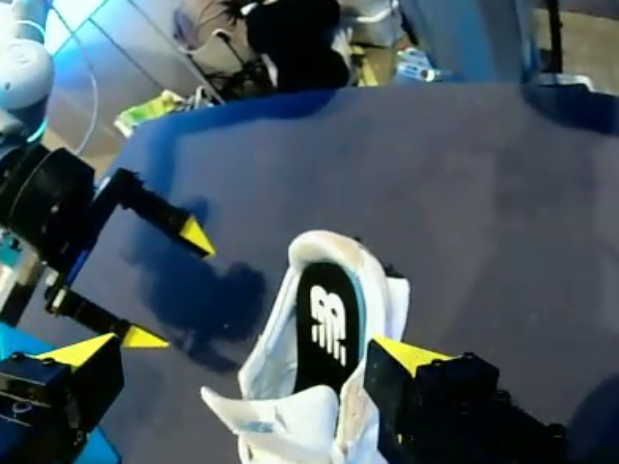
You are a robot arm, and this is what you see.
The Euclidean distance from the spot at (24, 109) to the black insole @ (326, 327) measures 357 mm.
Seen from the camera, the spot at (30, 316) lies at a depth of 641 mm.
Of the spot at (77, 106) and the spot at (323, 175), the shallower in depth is the spot at (323, 175).
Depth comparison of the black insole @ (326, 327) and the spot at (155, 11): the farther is the spot at (155, 11).
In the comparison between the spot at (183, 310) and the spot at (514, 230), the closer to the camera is the spot at (514, 230).
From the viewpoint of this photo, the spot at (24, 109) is 228 mm away.
